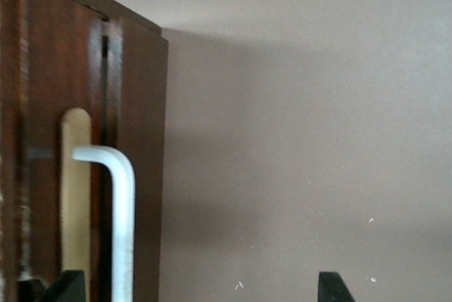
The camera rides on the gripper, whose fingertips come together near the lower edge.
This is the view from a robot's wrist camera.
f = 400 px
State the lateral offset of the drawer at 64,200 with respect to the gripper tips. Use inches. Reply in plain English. Estimate: 3.1 in to the left.
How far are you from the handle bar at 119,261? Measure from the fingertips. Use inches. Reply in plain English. Distance is 3.0 in.
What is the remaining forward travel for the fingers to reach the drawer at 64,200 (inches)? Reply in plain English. 2.1 in in the pointing direction.
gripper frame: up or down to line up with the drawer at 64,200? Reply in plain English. It's up.
